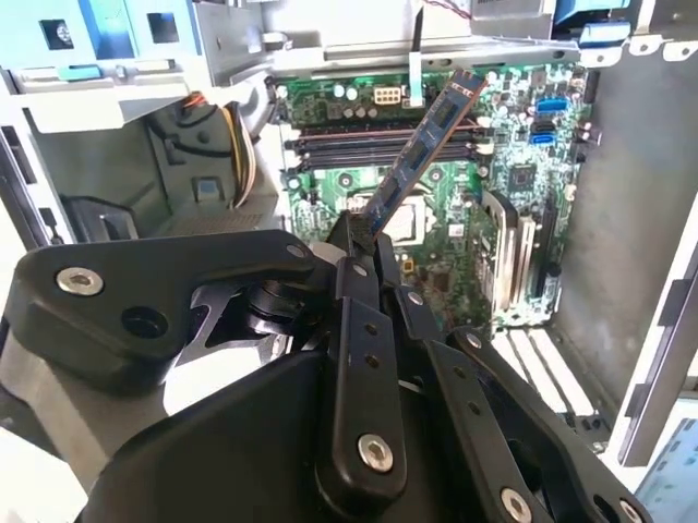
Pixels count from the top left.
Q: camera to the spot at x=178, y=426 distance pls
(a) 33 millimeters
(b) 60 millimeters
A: b
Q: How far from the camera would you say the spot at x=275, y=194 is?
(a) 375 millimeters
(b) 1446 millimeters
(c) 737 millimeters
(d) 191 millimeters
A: a
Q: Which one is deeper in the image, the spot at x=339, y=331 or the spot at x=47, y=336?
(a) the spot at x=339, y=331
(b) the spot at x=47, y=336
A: a
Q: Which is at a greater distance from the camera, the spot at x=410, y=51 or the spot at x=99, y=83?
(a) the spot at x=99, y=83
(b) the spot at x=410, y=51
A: b
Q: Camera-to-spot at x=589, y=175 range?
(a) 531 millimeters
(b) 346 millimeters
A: b
